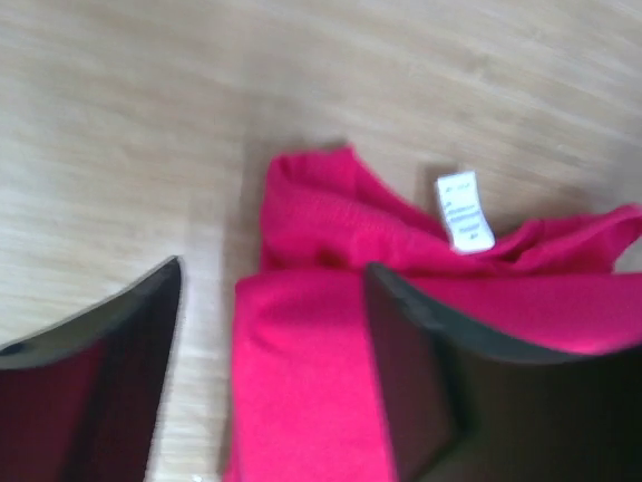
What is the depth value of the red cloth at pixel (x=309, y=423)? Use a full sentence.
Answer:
The distance between the lens and the red cloth is 9.0 inches.
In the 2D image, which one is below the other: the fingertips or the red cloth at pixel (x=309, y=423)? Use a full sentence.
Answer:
In the 2D image, the red cloth at pixel (x=309, y=423) is below the fingertips.
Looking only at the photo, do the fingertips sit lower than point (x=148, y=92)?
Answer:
Yep.
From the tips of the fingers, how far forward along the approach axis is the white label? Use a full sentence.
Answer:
The forward offset of the white label from the gripper's fingertips along the approach axis is 2.2 inches.
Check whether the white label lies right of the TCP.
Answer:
yep
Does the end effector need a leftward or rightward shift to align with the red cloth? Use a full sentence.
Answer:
The side of the gripper that the red cloth is on is the right.
